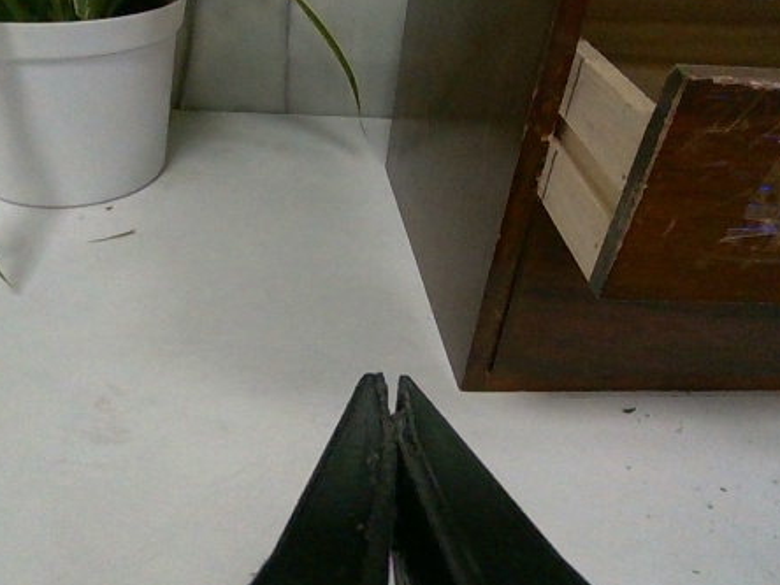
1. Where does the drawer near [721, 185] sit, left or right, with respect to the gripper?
right
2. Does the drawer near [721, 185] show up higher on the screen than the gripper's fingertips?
yes
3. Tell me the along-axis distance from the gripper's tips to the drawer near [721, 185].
11 centimetres
